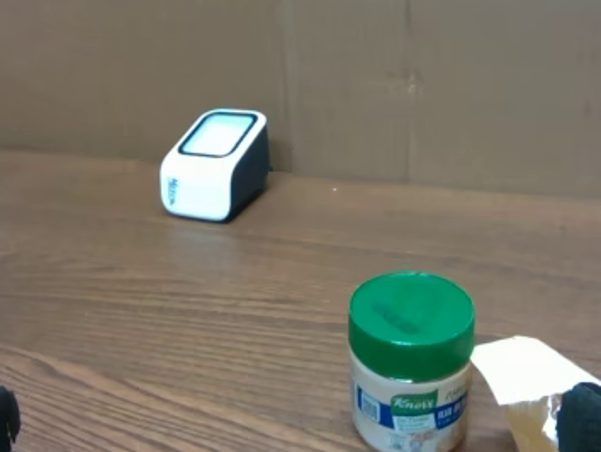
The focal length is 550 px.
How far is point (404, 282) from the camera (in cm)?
30.8
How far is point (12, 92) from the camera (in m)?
0.889
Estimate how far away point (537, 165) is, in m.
0.577
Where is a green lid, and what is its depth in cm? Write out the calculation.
Location: (413, 313)
Opposite edges: (350, 327), (472, 327)
Span in pixels = 472 - 350 = 122 px
True span: about 6.0 cm
Depth = focal length * true span / span in pixels = 550 * 6.0 / 122 = 27.0 cm
